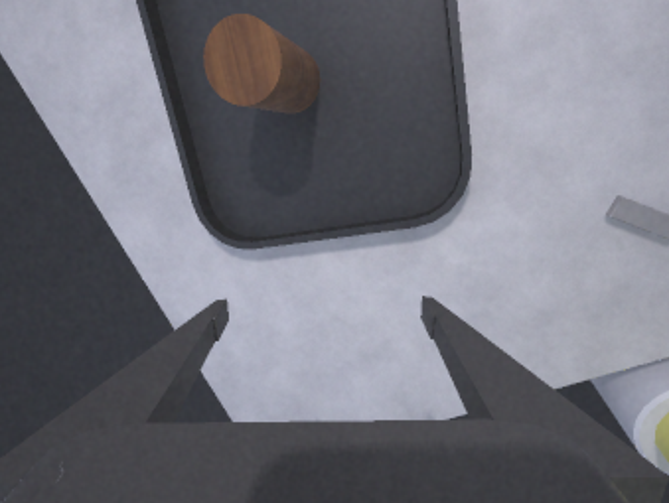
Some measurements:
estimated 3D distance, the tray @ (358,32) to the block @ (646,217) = 25.0 centimetres.
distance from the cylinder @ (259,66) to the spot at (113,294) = 141.9 centimetres.
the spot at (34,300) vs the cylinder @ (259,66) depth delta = 127.2 centimetres.
